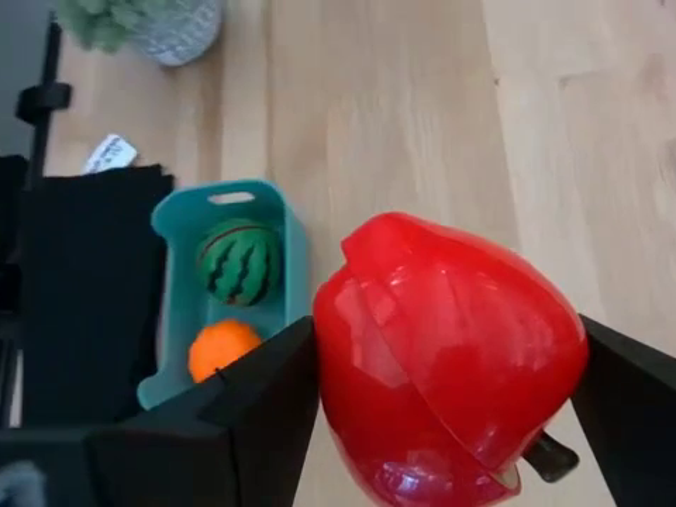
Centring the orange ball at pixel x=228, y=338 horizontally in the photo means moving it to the right.
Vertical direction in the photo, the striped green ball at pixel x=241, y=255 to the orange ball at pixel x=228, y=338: down.
